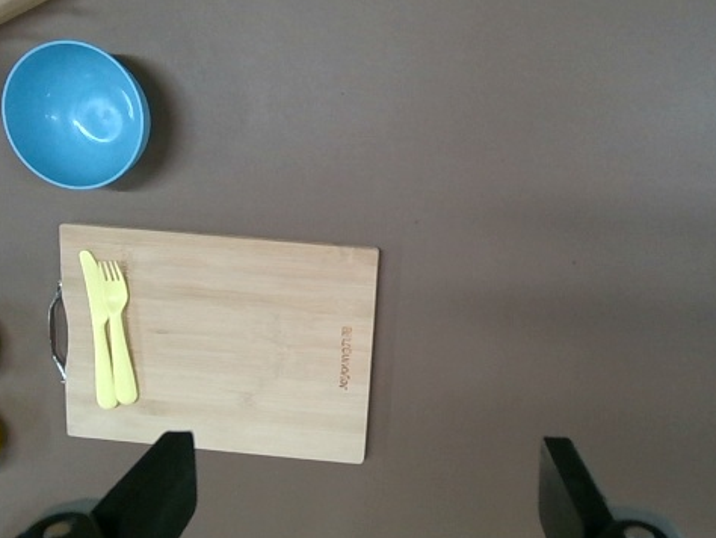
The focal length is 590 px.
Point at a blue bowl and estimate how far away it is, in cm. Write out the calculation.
Position in the image: (73, 106)
Opposite edges: (24, 163), (122, 66)
Apparent size = √((122 − 24)² + (163 − 66)²) = 138 px
Physical size ≈ 13.2 cm
Depth = focal length × physical size / apparent size = 590 × 13.2 / 138 = 56.4 cm
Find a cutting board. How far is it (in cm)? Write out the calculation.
Position in the image: (251, 331)
Opposite edges: (69, 331), (370, 356)
Apparent size = √((370 − 69)² + (356 − 331)²) = 302 px
Physical size ≈ 32.4 cm
Depth = focal length × physical size / apparent size = 590 × 32.4 / 302 = 63.3 cm
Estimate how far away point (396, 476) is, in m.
0.650
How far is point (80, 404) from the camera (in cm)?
63.8
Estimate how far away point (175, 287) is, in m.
0.608
